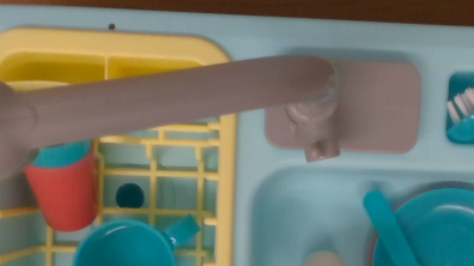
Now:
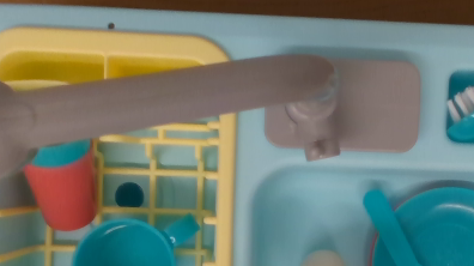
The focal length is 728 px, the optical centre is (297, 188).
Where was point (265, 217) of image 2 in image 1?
[265, 218]
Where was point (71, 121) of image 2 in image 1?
[72, 122]
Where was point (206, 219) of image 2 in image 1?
[206, 220]
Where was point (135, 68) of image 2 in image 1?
[136, 69]
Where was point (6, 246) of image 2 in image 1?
[7, 246]
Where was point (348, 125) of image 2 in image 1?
[348, 126]
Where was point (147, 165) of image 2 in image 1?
[148, 166]
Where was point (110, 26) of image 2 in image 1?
[111, 27]
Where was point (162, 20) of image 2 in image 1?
[162, 22]
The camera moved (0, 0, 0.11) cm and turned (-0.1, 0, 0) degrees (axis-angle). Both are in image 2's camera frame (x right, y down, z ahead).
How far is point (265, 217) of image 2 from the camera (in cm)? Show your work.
Match in image 1: (265, 218)
Lens distortion: small
With the camera's turn undone = (265, 218) rotated by (0.1, 0, 0) degrees = (265, 217)
Shift in x = 265 - 265 = 0 px, too small to triangulate
Estimated depth ~ 46.4 cm
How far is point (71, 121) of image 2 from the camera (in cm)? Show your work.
Match in image 1: (72, 122)
Lens distortion: small
With the camera's turn undone = (72, 122) rotated by (0.1, 0, 0) degrees = (72, 121)
Shift in x = 72 - 71 = 1 px, too small to triangulate
Estimated depth ~ 22.5 cm
